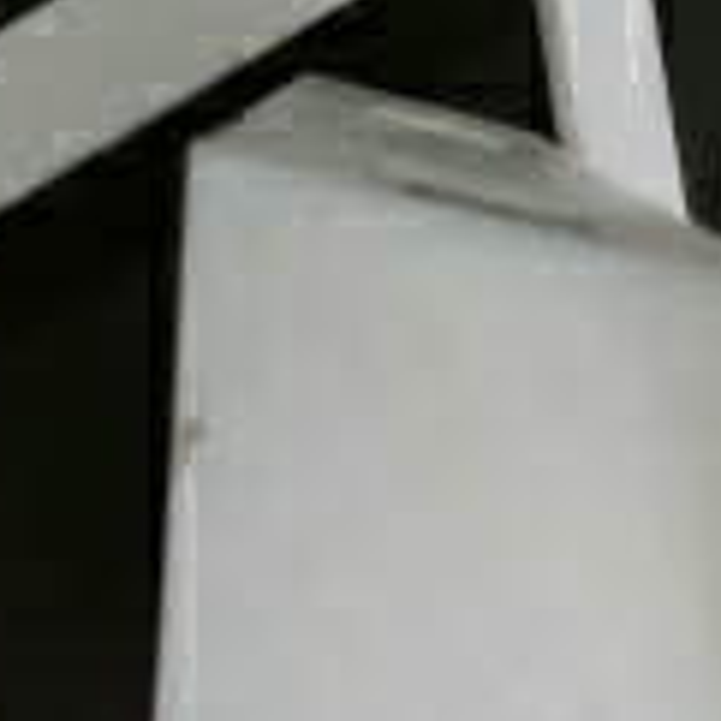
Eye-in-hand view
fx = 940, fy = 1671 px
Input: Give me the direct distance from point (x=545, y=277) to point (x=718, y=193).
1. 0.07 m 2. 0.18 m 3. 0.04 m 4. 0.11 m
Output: 2. 0.18 m
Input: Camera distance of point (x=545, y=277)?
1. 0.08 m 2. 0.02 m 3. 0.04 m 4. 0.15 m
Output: 1. 0.08 m
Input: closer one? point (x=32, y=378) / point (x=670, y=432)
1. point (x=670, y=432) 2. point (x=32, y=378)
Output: 1. point (x=670, y=432)
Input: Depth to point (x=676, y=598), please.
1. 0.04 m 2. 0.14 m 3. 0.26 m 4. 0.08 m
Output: 4. 0.08 m
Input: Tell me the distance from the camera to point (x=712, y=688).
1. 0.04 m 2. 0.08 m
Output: 2. 0.08 m
